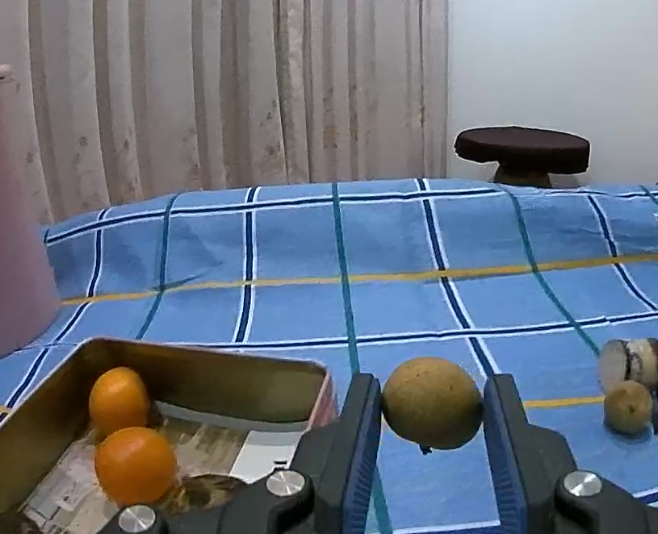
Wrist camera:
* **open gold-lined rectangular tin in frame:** Yes
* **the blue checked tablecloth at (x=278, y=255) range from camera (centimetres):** 41
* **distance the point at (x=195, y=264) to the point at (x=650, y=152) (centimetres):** 248
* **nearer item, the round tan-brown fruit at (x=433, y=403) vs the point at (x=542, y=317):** round tan-brown fruit at (x=433, y=403)
